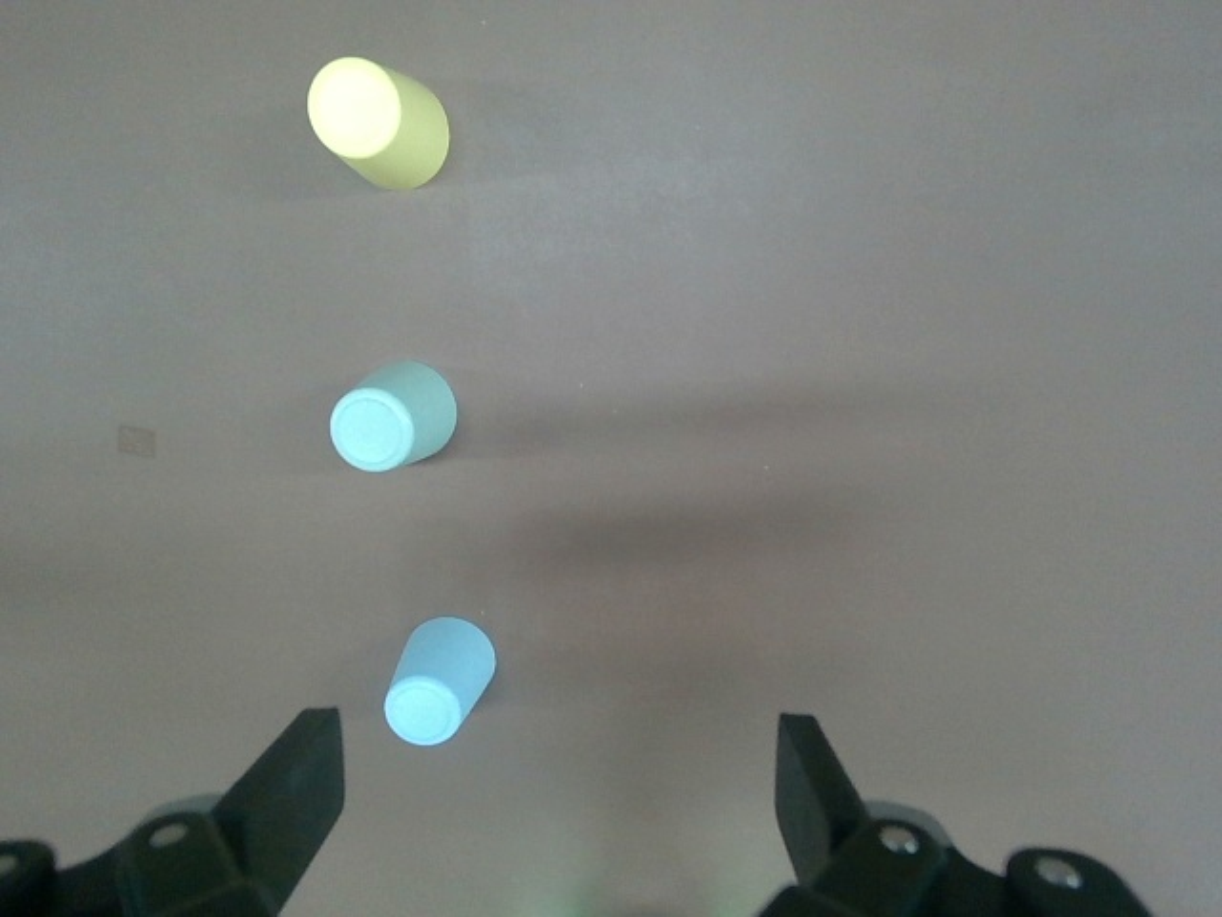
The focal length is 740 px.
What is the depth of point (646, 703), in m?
0.619
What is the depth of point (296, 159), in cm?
52.4
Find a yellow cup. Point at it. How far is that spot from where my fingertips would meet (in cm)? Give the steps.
Where the fingertips would meet: pixel (567, 730), depth ≈ 16.4 cm
Yellow cup: pixel (375, 115), depth ≈ 43.7 cm
Ahead = object depth − fingertip depth = 43.7 − 16.4 = 27.3 cm
Right of the fingertips ≈ -13.3 cm
Down from the fingertips ≈ -26.6 cm
Straight-line distance = √(ahead² + right² + down²) = √(27.3² + (-13.3)² + (-26.6)²) = 40.4 cm
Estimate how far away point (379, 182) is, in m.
0.507
